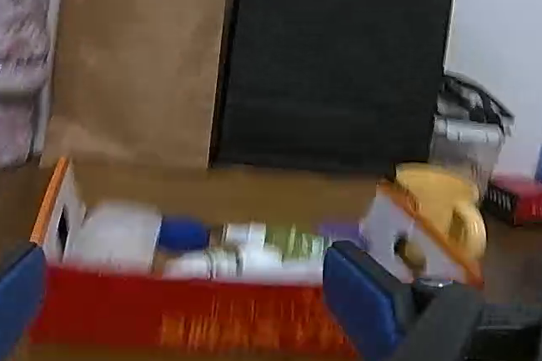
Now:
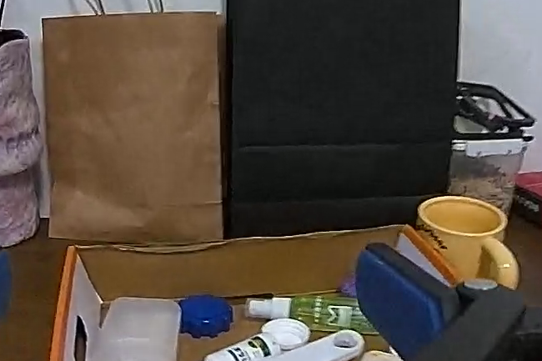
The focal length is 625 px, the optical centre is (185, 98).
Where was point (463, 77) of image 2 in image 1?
[448, 67]
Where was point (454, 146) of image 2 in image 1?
[436, 122]
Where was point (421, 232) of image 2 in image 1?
[397, 188]
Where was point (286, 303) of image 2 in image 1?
[262, 229]
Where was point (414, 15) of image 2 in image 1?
out of view
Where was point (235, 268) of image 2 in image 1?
[217, 195]
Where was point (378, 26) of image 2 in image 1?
[375, 0]
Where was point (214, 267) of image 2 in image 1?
[197, 190]
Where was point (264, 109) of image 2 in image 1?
[262, 62]
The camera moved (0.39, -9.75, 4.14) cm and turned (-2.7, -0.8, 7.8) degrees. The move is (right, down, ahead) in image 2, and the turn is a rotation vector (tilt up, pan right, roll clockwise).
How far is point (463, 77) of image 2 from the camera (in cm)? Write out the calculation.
In image 1: (448, 67)
Lens distortion: too large to triangulate
Depth ≈ 76.4 cm
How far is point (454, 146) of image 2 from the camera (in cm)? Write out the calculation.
In image 1: (436, 122)
Lens distortion: too large to triangulate
Depth ≈ 66.6 cm
